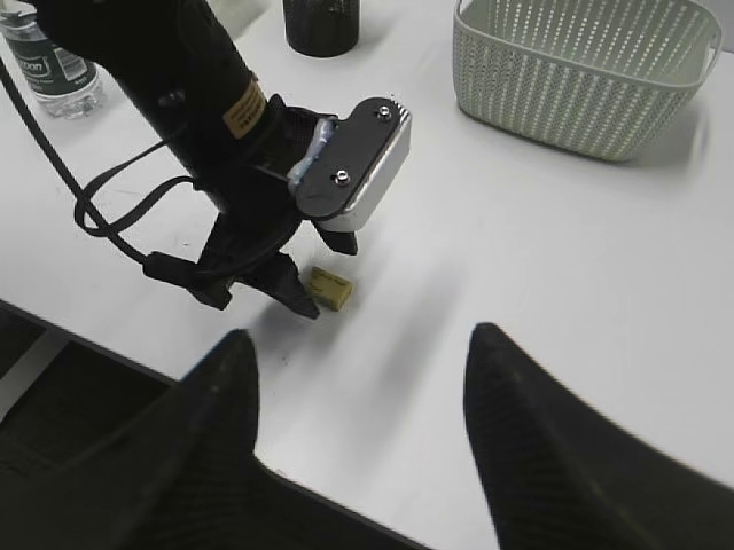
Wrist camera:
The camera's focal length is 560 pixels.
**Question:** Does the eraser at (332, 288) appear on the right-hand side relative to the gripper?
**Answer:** No

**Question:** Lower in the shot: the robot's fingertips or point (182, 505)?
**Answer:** Point (182, 505) is lower in the shot.

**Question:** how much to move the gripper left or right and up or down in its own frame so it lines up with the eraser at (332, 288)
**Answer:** It's 1.7 centimeters left and 10.6 centimeters down in the gripper's frame.

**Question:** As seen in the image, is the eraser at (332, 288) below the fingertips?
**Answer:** No.

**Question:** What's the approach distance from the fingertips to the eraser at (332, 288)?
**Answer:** Roughly 23.9 centimeters ahead of the tips.

